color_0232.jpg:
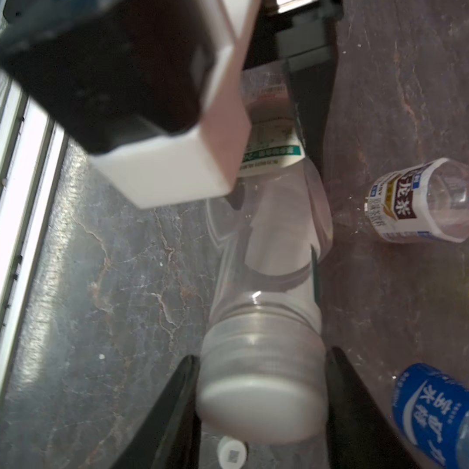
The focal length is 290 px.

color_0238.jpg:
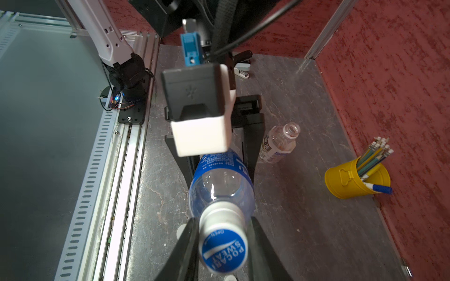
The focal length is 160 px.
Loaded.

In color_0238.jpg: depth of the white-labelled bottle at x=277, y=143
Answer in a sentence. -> In camera coordinates, the white-labelled bottle at x=277, y=143 has a depth of 32.9 cm.
